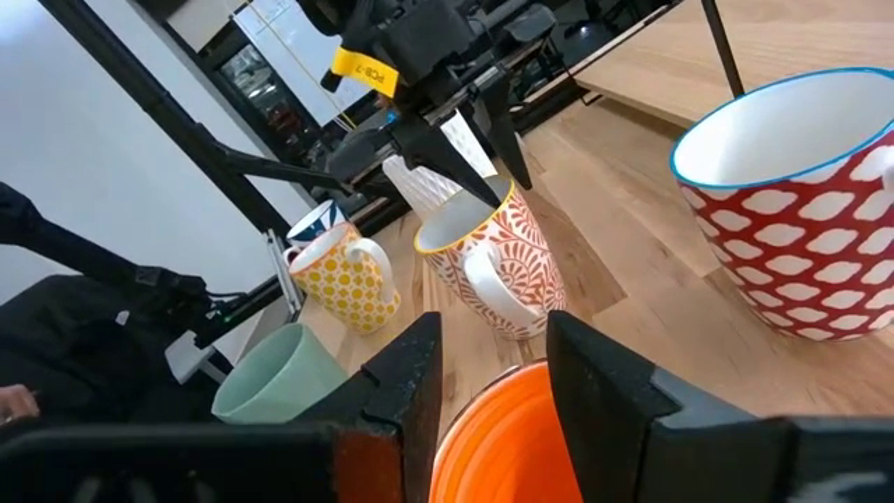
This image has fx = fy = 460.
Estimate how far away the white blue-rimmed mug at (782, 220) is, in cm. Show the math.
Actual size ≈ 12.4 cm
Edges: (782, 80), (782, 333)
Apparent size = 333 - 80 = 253 px
Distance from the camera = focal length × actual size / apparent size = 460 × 12.4 / 253 = 22.5 cm
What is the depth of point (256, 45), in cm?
300.3
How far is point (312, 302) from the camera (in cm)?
70.1
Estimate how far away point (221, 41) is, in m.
3.099
